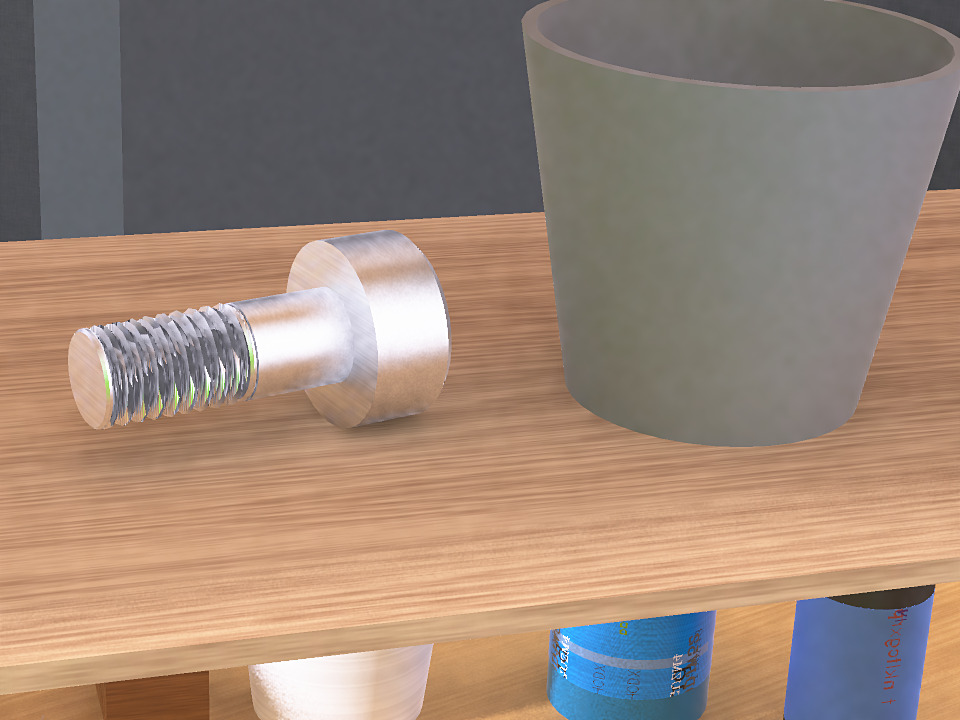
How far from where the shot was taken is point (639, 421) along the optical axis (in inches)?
16.64

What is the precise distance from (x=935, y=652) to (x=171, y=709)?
28.6cm

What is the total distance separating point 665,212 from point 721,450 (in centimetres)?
5.3

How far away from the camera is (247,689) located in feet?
2.407

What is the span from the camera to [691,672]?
715 mm

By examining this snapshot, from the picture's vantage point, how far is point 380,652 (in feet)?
2.257

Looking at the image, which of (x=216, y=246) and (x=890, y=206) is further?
(x=216, y=246)

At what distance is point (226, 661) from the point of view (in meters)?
0.340

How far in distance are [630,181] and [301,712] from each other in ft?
1.148

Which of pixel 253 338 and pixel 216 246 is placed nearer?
pixel 253 338

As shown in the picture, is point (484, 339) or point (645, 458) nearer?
point (645, 458)

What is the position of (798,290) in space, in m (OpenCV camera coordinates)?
(0.062, -0.013, 0.402)

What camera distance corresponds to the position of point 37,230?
3180 mm

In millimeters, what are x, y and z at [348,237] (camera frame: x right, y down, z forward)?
(-26, -24, 413)

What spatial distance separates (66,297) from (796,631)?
307 millimetres

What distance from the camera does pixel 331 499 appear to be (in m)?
0.389

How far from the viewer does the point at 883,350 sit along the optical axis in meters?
0.473
